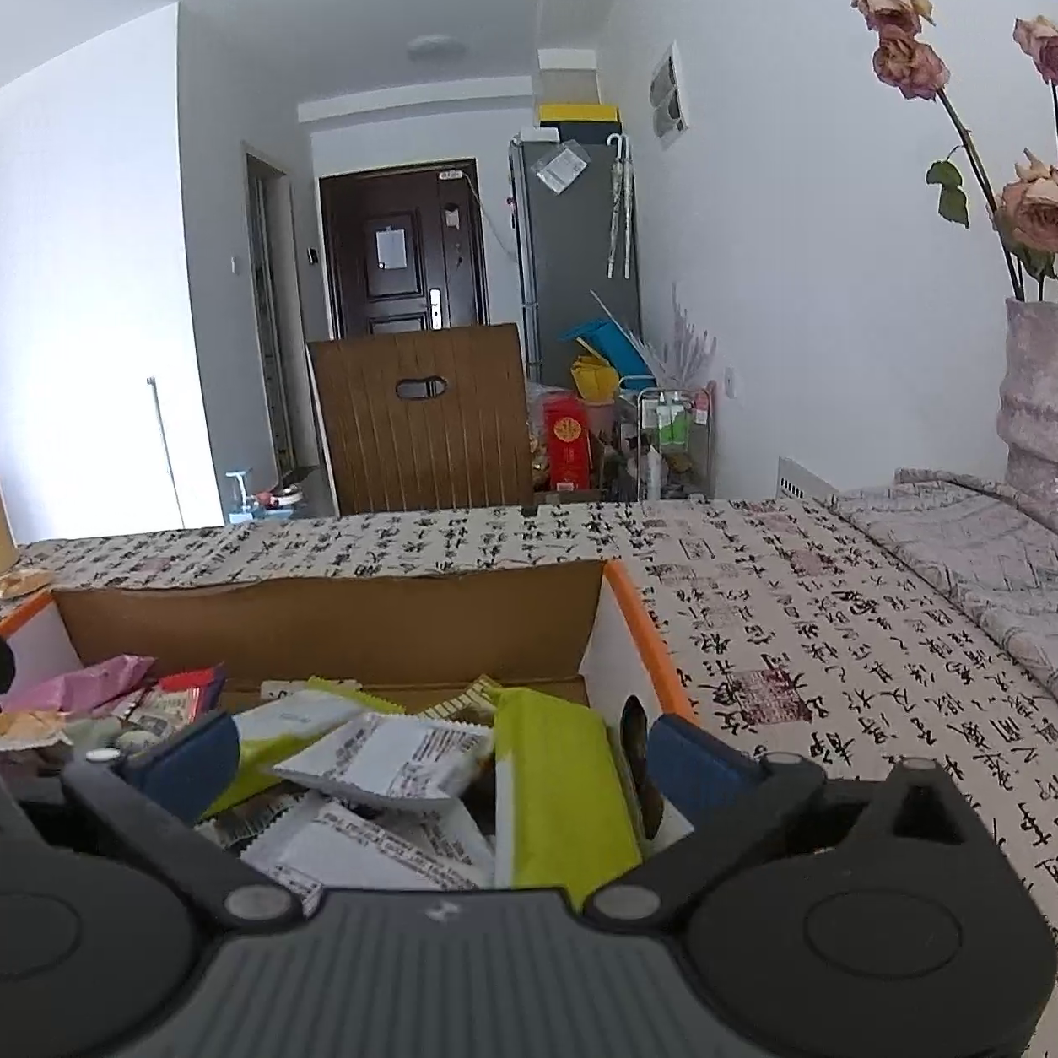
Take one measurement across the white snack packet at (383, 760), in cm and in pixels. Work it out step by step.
Physical size ≈ 6.0 cm
Edges: (301, 750), (478, 773)
Apparent size = √((478 - 301)² + (773 - 750)²) = 178 px
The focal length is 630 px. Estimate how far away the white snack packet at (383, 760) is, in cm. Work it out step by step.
Distance = focal length × physical size / apparent size = 630 × 6.0 / 178 = 21.2 cm
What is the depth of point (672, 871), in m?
0.060
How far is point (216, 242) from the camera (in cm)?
258.1
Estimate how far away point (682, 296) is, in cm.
199.6
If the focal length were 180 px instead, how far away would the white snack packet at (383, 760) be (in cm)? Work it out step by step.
Distance = focal length × physical size / apparent size = 180 × 6.0 / 178 = 6.1 cm
